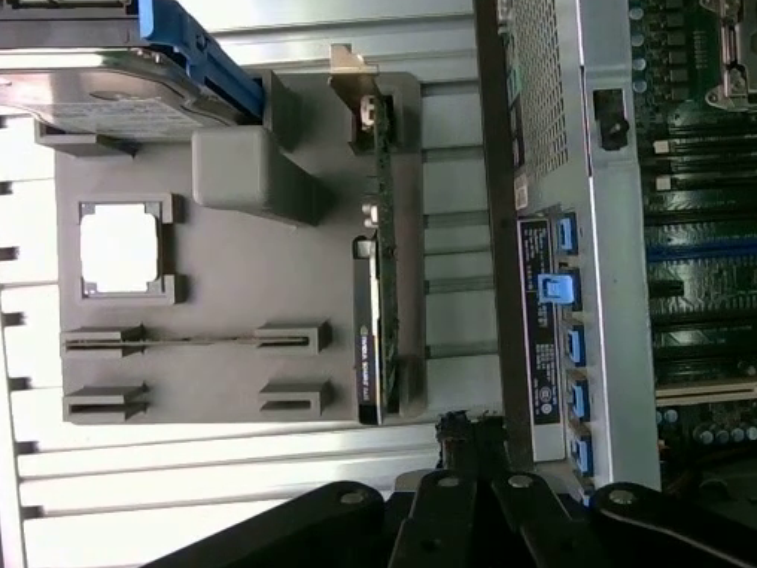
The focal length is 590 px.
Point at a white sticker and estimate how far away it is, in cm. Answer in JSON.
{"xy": [121, 118], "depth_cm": 27.8}
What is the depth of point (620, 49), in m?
0.188
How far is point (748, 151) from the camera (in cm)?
33.8
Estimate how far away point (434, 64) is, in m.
0.354
